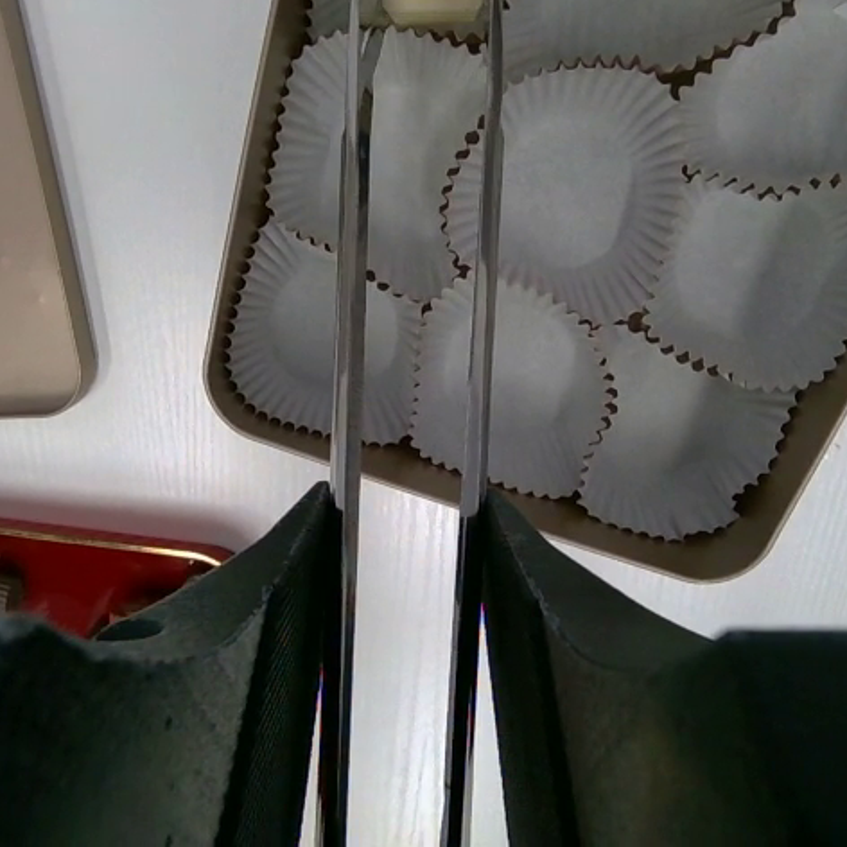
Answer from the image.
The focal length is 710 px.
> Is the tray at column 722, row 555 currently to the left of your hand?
no
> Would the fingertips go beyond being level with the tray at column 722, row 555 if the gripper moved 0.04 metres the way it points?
yes
